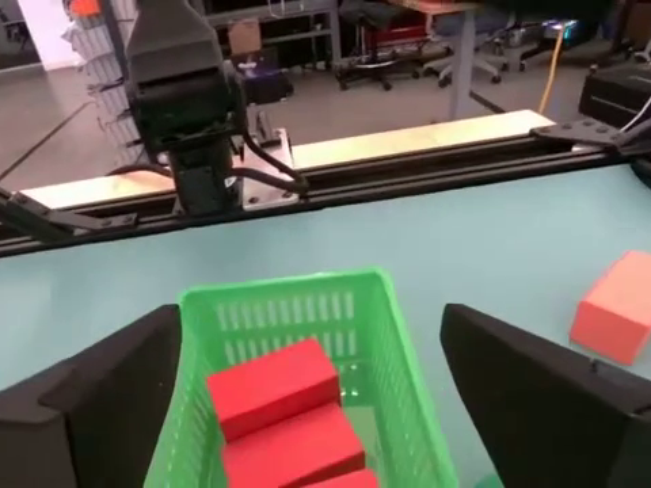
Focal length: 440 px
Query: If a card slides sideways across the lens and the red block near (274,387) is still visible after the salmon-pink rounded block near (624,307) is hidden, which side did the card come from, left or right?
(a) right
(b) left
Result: a
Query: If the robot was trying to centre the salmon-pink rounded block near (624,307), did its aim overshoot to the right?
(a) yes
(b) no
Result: b
